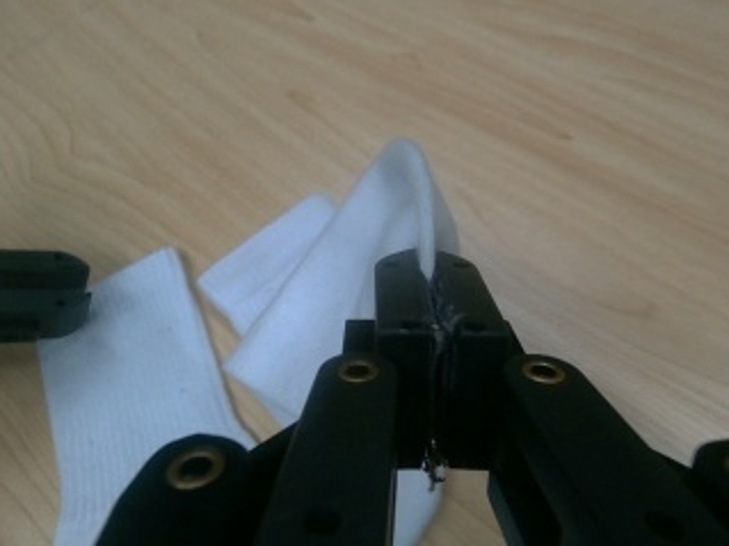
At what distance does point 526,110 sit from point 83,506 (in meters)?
0.26

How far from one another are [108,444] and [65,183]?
0.15 metres

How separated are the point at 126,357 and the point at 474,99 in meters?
0.21

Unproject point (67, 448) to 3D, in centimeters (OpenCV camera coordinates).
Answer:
(-11.9, 7.1, 20.0)

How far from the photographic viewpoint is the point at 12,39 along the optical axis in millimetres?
349

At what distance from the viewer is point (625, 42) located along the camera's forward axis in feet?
0.88

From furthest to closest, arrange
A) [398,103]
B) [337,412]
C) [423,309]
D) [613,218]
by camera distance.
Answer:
[398,103]
[613,218]
[423,309]
[337,412]

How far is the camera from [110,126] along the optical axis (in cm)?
29.0

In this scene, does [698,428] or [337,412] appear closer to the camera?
[337,412]

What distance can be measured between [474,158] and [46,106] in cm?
26.3

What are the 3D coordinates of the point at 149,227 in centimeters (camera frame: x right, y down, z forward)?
(-10.8, -2.3, 25.1)

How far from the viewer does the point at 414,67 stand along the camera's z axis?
0.28m

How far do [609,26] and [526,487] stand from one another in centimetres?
29.3

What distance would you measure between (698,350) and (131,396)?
0.738 feet

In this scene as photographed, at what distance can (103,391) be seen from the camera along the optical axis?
0.21 m

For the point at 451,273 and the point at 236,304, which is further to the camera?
the point at 236,304

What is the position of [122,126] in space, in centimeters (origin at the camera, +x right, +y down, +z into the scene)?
(-14.1, -8.5, 28.9)

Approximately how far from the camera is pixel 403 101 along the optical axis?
10.57 inches

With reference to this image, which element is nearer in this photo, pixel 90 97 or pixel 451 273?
pixel 451 273

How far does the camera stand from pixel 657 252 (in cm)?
20.7

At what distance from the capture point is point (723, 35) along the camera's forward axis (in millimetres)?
261

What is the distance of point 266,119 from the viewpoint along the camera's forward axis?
27.6 centimetres

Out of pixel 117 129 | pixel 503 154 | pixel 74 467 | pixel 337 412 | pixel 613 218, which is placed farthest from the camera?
pixel 117 129
